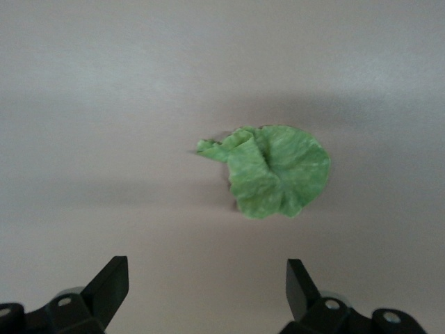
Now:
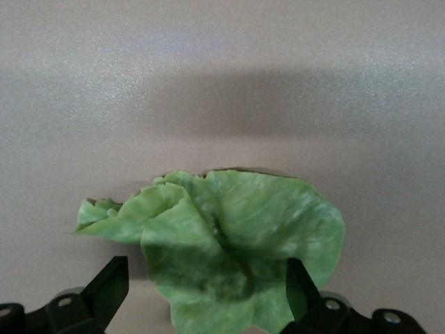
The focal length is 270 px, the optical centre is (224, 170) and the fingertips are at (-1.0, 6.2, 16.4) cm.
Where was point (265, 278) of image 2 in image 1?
[288, 183]
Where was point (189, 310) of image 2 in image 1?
[248, 200]
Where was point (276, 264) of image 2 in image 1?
[294, 176]
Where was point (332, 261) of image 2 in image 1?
[323, 177]
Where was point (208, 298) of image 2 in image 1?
[258, 193]
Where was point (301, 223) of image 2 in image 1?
[308, 155]
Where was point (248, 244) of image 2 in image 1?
[280, 164]
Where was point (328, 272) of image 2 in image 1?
[322, 184]
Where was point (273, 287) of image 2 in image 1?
[292, 189]
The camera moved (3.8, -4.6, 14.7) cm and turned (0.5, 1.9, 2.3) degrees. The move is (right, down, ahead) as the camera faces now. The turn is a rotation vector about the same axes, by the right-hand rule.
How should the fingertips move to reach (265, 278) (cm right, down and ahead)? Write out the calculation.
In image 1: (288, 183)
Lens distortion: small
Without the rotation = (288, 183) rotated by (-0.5, -1.9, -2.3) degrees = (279, 183)
Parallax in y = 183 - 278 = -95 px
Pixels from centre = 183 - 170 = 13 px
Depth = (focal length * move down - pixels from centre * move ahead) / parallax = (270 * (-4.6) - 13 * 14.7) / (-95) = (-1242 - 191.1) / (-95) = -1433.1 / (-95) = 15.1 cm
Right of the camera = (x - centre x) * depth / focal length = (265 - 224) * 15.1 / 270 = 2.3 cm
Down from the camera = (y - centre y) * depth / focal length = (278 - 170) * 15.1 / 270 = 6.0 cm
From the fingertips = (right, down, depth) - fingertips = (2.3, 6.0, 15.1) - (-1.0, 6.2, 16.4) = (3.3, -0.2, -1.3) cm
Is that point where the fingertips would close? maybe
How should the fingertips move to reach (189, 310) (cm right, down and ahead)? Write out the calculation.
In image 1: (248, 200)
Lens distortion: small
Without the rotation = (248, 200) rotated by (-0.5, -1.9, -2.3) degrees = (240, 202)
Parallax in y = 202 - 310 = -108 px
Pixels from centre = 202 - 170 = 32 px
Depth = (focal length * move down - pixels from centre * move ahead) / parallax = (270 * (-4.6) - 32 * 14.7) / (-108) = (-1242 - 470.4) / (-108) = -1712.4 / (-108) = 15.9 cm
Right of the camera = (x - centre x) * depth / focal length = (189 - 224) * 15.9 / 270 = -2.1 cm
Down from the camera = (y - centre y) * depth / focal length = (310 - 170) * 15.9 / 270 = 8.2 cm
From the fingertips = (right, down, depth) - fingertips = (-2.1, 8.2, 15.9) - (-1.0, 6.2, 16.4) = (-1.1, 2.0, -0.5) cm
Is that point where the fingertips would close? no
